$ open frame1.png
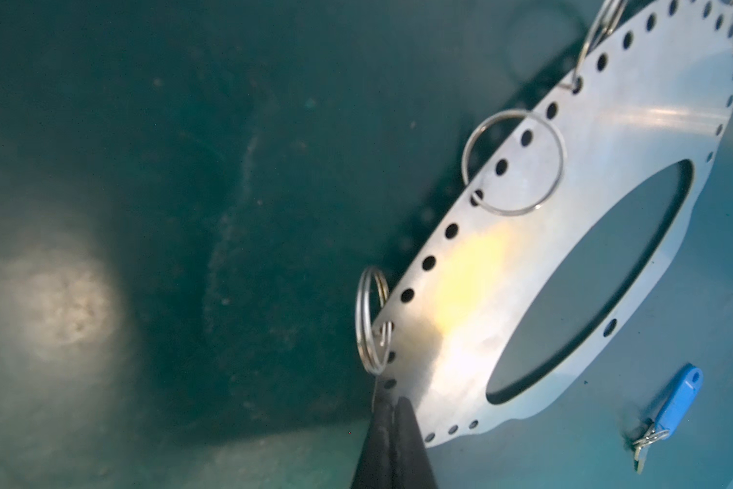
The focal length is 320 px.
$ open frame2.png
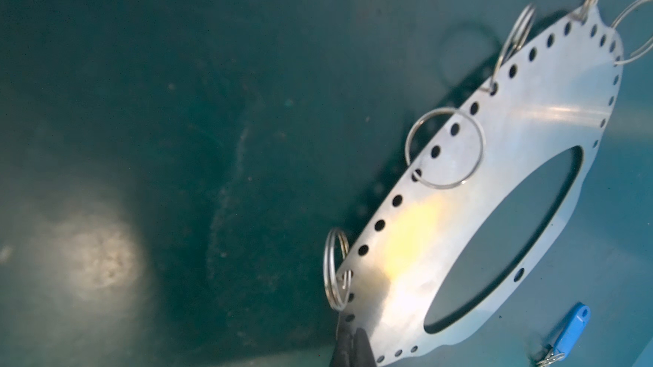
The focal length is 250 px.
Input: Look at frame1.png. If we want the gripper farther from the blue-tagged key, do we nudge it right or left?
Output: left
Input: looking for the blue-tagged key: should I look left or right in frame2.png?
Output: right
